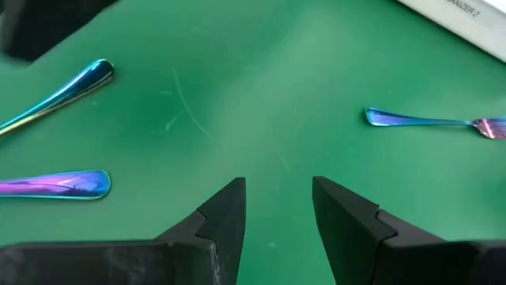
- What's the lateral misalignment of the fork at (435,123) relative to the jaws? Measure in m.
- right 0.176m
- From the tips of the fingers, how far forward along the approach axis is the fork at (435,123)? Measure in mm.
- 159mm
